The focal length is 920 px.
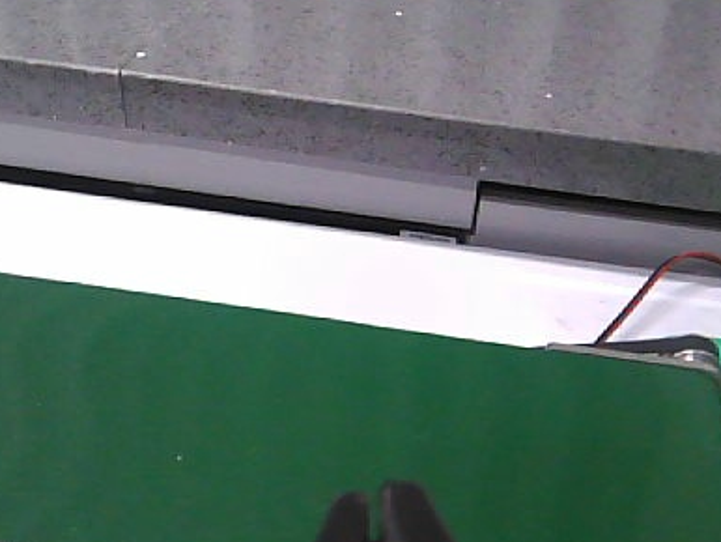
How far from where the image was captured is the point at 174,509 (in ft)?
1.086

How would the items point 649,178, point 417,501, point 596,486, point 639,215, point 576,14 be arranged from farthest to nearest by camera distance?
point 576,14, point 639,215, point 649,178, point 596,486, point 417,501

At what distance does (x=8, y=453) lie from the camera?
34.9 cm

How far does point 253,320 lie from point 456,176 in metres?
0.222

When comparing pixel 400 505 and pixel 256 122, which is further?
pixel 256 122

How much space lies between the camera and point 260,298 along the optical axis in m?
0.553

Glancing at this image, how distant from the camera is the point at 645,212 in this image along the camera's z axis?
588 millimetres

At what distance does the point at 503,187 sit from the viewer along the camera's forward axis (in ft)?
2.007

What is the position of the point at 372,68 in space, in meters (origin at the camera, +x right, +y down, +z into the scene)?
(0.008, -0.130, 0.600)

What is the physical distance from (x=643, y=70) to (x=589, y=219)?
11.6 cm

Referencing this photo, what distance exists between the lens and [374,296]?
55.9 cm

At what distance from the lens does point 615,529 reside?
0.334m

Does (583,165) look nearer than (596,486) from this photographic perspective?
No

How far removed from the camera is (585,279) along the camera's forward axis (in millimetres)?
583

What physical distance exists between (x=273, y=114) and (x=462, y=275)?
153 millimetres

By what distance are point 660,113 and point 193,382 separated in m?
0.345

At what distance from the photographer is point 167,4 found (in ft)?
2.192

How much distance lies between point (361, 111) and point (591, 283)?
0.181 meters

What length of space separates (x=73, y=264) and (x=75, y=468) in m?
0.248

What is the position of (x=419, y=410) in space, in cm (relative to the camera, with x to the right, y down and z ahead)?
(2.5, 5.8, 38.0)

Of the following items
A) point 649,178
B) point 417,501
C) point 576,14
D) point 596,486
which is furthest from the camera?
point 576,14

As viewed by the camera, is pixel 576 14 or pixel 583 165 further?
pixel 576 14

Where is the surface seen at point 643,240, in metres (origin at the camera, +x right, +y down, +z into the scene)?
(0.181, -0.020, 0.591)
